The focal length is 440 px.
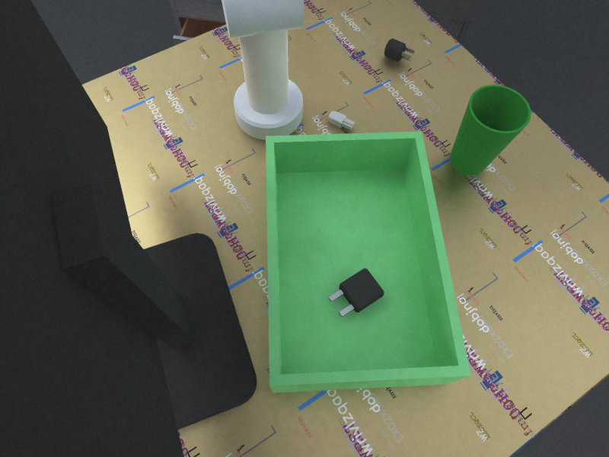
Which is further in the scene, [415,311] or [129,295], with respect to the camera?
[415,311]

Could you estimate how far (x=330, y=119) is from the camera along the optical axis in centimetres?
66.0

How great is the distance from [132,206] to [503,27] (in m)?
1.60

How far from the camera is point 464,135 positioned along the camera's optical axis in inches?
22.52

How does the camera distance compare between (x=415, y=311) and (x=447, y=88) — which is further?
(x=447, y=88)

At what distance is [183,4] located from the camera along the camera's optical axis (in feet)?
4.42

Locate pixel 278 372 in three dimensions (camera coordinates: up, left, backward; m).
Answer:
(-0.143, 0.025, -0.441)

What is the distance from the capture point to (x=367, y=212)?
0.60 meters

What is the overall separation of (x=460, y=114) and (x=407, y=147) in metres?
0.16

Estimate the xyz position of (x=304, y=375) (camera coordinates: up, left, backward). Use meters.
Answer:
(-0.145, 0.000, -0.440)

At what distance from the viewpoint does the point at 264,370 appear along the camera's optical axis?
20.22 inches

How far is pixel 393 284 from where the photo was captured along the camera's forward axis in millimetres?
558

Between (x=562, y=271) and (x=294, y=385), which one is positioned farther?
(x=562, y=271)

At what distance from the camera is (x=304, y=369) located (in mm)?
512

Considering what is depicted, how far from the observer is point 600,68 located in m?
1.57

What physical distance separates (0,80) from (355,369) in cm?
42.7

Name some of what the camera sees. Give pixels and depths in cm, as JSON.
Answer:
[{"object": "charger", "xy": [358, 292], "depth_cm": 53.6}, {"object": "monitor", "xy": [95, 282], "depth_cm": 29.8}, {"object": "cup", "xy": [484, 139], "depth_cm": 54.8}, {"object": "plug", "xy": [340, 120], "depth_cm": 65.4}]

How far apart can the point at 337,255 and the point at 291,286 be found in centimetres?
7.1
